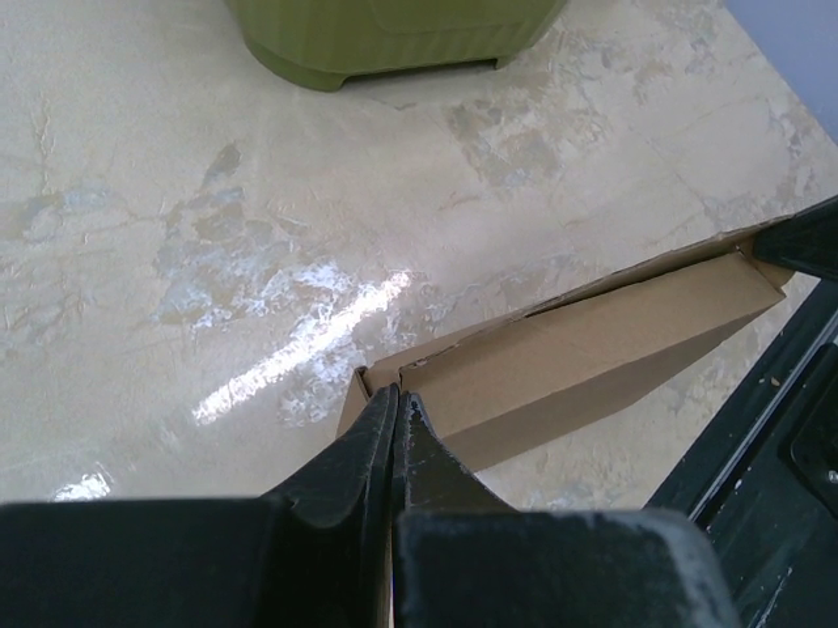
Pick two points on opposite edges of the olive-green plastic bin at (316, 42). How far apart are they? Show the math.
True span ≈ 19.5 cm
Edge pixels: (248, 45), (530, 45)
Span in the image = 530 − 248 = 282 px
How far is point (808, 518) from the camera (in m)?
0.362
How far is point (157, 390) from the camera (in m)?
0.257
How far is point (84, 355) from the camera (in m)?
0.250
